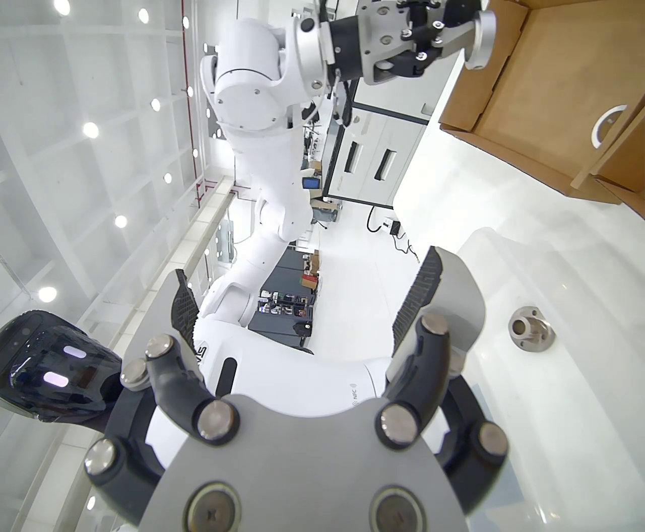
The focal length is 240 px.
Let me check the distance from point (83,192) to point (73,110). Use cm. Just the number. 124
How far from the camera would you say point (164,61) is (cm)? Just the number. 477
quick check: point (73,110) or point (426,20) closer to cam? point (426,20)
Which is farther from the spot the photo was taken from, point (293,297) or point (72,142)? point (293,297)
